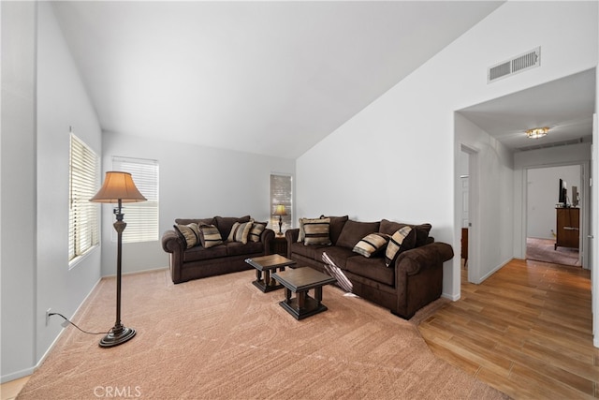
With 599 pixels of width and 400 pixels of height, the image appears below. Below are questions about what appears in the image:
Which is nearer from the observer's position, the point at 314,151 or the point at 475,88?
the point at 475,88

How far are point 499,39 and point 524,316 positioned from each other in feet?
10.1

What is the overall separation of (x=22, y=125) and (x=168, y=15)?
1.48 meters

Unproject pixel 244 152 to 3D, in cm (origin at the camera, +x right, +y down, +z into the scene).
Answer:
(-127, -111, 524)

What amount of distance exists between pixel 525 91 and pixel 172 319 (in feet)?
14.5

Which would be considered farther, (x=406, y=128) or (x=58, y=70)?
(x=406, y=128)

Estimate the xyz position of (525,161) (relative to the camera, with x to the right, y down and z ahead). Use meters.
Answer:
(4.76, -0.81, 4.76)

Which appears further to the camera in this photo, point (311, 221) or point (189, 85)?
point (311, 221)

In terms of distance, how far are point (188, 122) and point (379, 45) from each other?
312cm

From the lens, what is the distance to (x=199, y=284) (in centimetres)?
342

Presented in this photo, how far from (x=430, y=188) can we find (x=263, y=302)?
273cm

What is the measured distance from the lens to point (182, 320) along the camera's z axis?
93.1 inches

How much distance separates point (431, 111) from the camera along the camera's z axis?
10.3 ft

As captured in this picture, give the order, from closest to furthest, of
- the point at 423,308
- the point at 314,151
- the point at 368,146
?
the point at 423,308 → the point at 368,146 → the point at 314,151

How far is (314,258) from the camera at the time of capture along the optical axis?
11.9ft

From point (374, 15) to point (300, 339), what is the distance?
3.36 m

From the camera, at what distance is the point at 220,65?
275 cm

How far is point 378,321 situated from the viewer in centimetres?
237

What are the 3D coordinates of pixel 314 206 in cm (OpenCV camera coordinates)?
(37, 16, 545)

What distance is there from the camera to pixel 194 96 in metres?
3.23

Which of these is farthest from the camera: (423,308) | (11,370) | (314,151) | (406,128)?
(314,151)

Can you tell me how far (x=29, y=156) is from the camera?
5.25 ft

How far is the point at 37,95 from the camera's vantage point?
165 centimetres
